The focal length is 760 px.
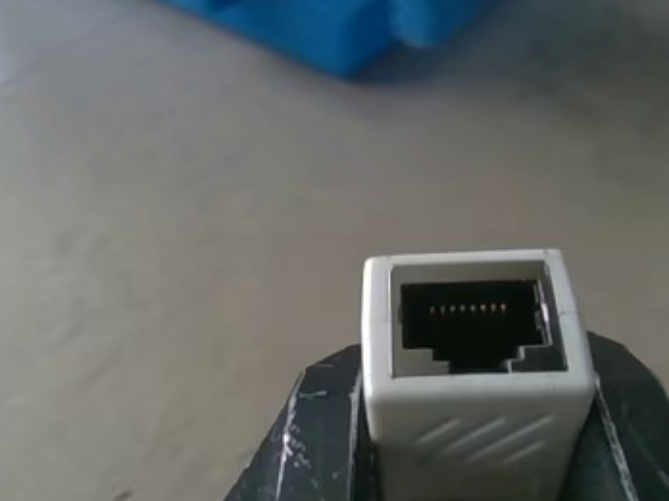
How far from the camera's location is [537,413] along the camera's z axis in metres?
0.068

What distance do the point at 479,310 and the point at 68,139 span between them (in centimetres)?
10.7

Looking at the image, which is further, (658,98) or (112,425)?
(658,98)

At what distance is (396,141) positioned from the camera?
15.9cm

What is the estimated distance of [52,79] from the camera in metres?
0.171

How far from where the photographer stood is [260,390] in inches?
4.55

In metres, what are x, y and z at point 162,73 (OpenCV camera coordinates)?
(-0.037, -0.038, 0.173)

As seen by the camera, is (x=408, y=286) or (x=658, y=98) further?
(x=658, y=98)

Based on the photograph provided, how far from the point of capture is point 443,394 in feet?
0.222

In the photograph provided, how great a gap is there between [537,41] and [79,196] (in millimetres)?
112

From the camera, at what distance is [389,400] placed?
0.068m

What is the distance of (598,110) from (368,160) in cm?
5.5

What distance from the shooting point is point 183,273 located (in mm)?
133

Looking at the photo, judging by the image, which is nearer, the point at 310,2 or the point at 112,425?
the point at 112,425

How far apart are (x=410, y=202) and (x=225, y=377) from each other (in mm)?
51

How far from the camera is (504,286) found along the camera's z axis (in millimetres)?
78

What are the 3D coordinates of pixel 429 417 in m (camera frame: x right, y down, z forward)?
(0.009, 0.015, 0.069)
